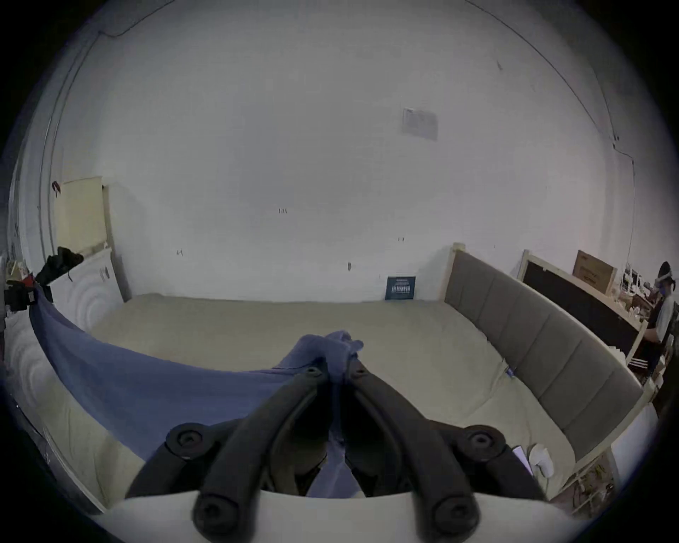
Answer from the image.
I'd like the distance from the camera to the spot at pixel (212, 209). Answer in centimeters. It's 87.2 centimeters away.
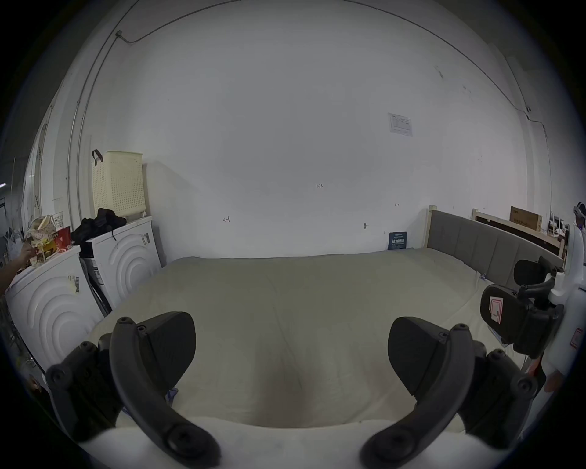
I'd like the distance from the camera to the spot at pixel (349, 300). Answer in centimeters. It's 66.4 centimeters away.
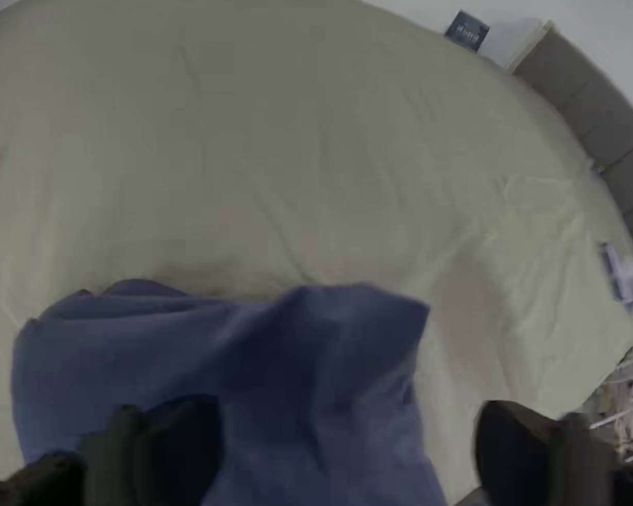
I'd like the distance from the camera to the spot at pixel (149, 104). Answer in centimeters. It's 24.2 centimeters away.
